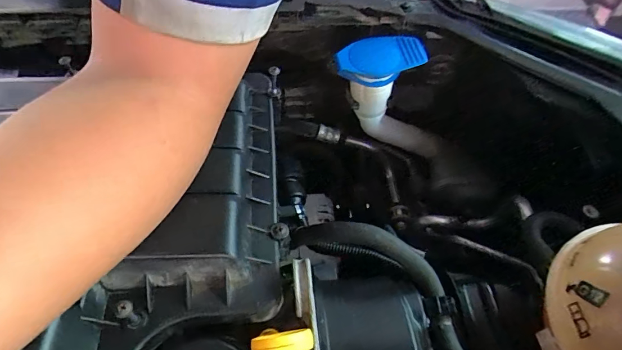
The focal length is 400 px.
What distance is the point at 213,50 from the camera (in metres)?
0.205

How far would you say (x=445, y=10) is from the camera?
54.2 centimetres

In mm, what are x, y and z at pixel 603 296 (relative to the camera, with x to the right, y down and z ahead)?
(186, 77, 255)

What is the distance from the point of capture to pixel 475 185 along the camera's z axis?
0.547m

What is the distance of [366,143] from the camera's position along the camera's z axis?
0.602m

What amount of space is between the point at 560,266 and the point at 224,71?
288 millimetres

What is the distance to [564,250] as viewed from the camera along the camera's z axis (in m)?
0.318

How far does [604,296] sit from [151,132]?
0.288 meters

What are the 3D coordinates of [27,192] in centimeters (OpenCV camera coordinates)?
(-11.7, 0.7, 16.5)

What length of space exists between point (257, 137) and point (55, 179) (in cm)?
16.9

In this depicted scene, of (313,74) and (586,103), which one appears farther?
(313,74)

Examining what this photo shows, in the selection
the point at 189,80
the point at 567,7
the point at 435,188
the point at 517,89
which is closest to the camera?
the point at 189,80

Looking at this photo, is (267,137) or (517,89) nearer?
(267,137)

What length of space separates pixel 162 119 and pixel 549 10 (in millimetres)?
2256

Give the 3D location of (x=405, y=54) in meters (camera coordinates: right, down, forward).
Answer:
(0.109, -0.138, 0.459)

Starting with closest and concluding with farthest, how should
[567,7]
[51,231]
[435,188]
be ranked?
[51,231] < [435,188] < [567,7]

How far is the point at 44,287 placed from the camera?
0.544ft

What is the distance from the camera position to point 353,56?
45.0 centimetres

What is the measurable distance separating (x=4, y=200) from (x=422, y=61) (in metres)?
0.405

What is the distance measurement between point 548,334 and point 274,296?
196 mm

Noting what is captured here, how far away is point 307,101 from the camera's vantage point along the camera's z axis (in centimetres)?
58.8

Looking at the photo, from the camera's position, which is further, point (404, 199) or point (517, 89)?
point (404, 199)

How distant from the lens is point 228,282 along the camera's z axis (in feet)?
0.789
